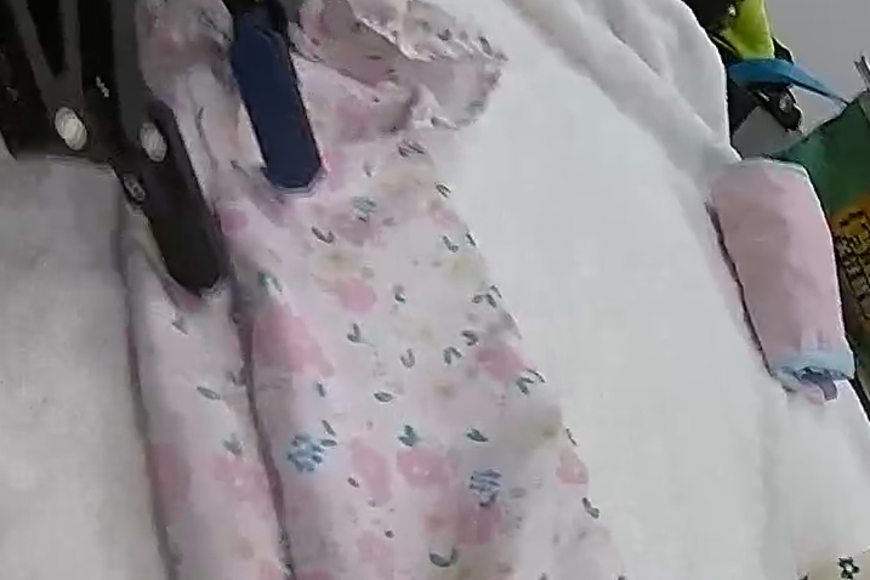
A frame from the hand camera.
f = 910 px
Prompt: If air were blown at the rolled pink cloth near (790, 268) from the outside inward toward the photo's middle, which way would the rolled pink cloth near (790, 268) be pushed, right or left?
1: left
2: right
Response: 1

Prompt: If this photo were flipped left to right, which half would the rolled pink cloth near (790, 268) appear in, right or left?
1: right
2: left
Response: 2

